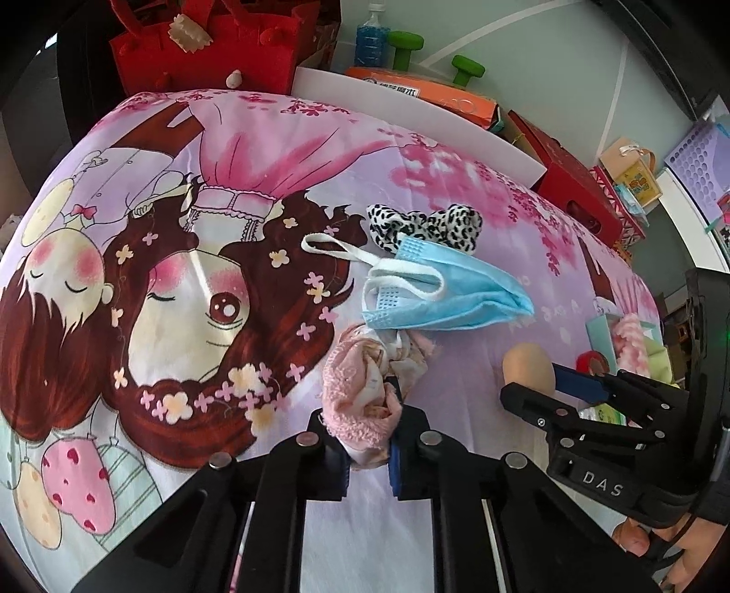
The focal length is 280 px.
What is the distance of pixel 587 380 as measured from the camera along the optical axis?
0.481 feet

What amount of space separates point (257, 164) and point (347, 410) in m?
0.206

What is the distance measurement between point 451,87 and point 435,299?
1.209 feet

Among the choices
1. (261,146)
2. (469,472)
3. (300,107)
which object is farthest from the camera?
(300,107)

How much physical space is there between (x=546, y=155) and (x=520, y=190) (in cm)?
18.1

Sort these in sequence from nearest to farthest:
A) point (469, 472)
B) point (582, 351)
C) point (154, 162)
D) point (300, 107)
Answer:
1. point (469, 472)
2. point (154, 162)
3. point (582, 351)
4. point (300, 107)

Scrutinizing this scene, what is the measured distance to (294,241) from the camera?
175mm

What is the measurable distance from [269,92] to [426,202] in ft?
0.885

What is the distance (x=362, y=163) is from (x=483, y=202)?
14.1 cm

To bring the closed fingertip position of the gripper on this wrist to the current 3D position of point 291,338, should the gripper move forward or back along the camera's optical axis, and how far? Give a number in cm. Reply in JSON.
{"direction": "forward", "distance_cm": 1.9}

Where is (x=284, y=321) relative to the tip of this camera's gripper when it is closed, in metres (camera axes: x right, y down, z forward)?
(-0.044, -0.030, 0.021)

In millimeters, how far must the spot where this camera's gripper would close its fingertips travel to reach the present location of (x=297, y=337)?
47

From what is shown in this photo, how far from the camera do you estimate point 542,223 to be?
0.309 metres

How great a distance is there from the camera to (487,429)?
0.531 ft

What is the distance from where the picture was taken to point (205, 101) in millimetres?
213

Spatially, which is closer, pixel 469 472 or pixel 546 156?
pixel 469 472

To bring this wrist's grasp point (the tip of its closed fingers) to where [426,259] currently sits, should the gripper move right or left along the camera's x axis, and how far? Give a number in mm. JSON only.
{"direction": "right", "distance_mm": 31}

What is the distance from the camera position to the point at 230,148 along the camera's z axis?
193 mm

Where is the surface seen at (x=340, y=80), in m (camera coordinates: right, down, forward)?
(-0.030, -0.300, 0.268)

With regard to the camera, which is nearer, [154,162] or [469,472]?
[469,472]

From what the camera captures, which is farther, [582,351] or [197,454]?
[582,351]

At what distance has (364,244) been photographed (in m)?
0.191

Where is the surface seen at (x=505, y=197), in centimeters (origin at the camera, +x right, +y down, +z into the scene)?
(17.9, -14.7, 30.0)

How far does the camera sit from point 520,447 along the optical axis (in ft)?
0.537

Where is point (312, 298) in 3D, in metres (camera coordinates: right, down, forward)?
(-0.030, -0.009, 0.163)

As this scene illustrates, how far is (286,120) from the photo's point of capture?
0.773 ft

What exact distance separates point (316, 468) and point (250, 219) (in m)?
0.159
